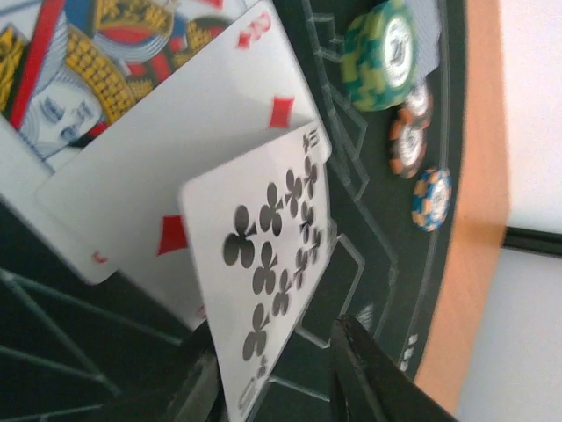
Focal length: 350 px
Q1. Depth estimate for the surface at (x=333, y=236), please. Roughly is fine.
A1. Roughly 15 cm.

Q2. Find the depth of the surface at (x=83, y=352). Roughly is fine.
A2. Roughly 8 cm.

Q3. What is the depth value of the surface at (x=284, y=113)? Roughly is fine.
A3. Roughly 12 cm.

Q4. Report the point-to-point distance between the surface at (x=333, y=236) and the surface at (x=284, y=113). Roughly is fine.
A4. Roughly 6 cm.

